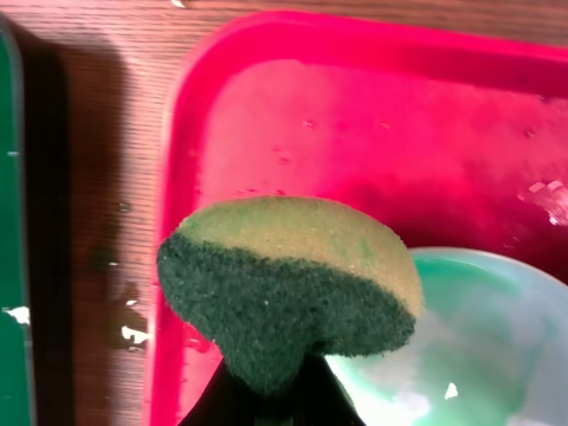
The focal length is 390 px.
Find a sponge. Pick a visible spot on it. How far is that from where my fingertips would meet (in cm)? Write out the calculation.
Where the fingertips would meet: at (273, 349), depth ≈ 9.5 cm
Sponge: at (290, 278), depth ≈ 7.1 cm
Forward = object depth − fingertip depth = 7.1 − 9.5 = -2.4 cm
Right of the fingertips ≈ 0.3 cm
Down from the fingertips ≈ -2.2 cm
Straight-line distance = √(forward² + right² + down²) = √((-2.4)² + 0.3² + (-2.2)²) = 3.3 cm
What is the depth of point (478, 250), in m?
0.17
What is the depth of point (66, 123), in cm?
17.4
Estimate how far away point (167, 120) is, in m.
0.16
